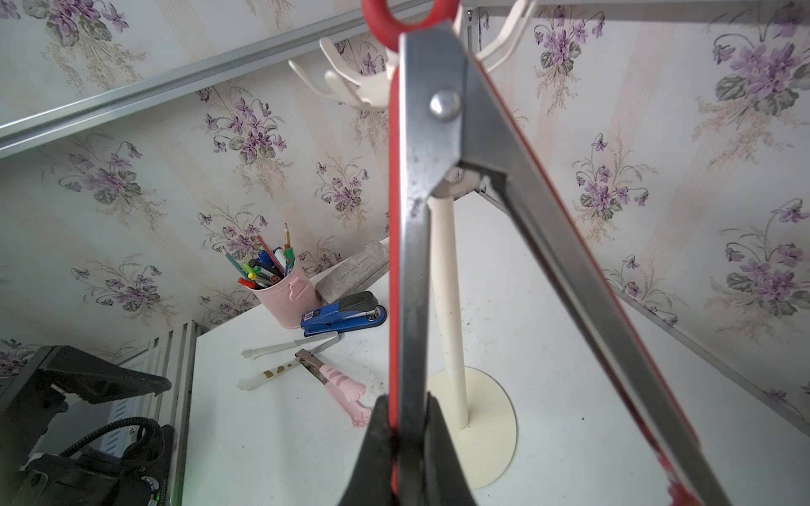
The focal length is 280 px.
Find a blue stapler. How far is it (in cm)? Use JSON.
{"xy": [355, 311], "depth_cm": 50.3}
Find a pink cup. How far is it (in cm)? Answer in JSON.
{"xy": [291, 297], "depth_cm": 50.2}
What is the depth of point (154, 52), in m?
0.394
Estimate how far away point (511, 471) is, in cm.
34.4
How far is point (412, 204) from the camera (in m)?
0.065
